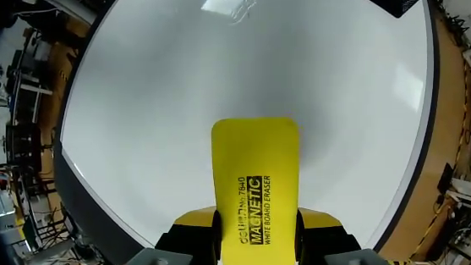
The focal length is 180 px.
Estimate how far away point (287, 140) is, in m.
0.092
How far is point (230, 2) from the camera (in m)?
0.181
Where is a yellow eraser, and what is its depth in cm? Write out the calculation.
Pixel: (254, 150)
Opposite edges: (215, 198), (297, 196)
Apparent size = √((297 - 215)² + (198 - 196)²) = 82 px
Real size ≈ 4.4 cm
Depth = focal length × real size / apparent size = 180 × 4.4 / 82 = 9.7 cm
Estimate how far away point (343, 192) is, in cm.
16.8
